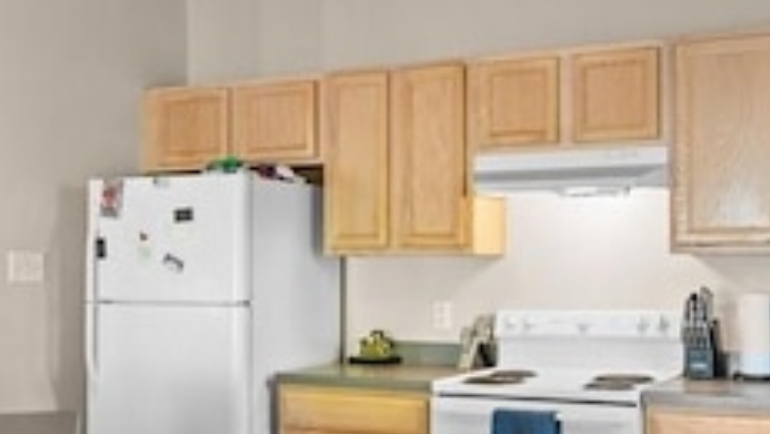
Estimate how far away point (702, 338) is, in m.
3.94
